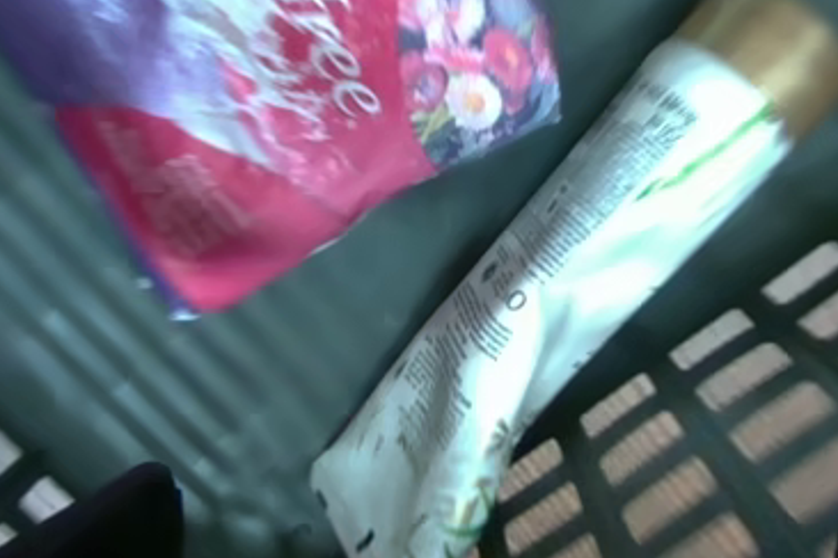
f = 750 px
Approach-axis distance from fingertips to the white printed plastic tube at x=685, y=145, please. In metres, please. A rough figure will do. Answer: 0.12m
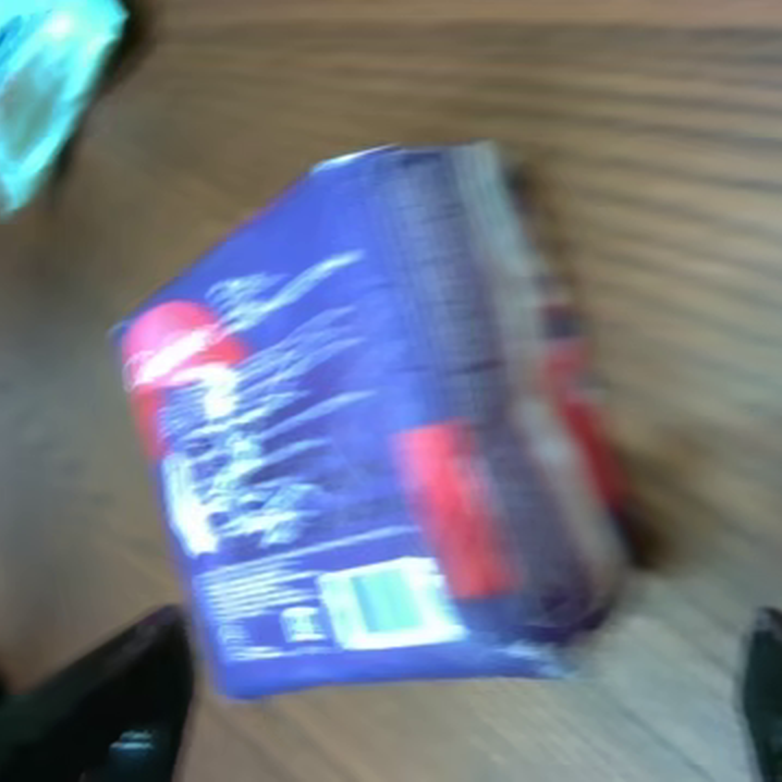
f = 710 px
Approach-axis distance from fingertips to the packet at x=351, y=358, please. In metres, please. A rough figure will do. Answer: 0.08m
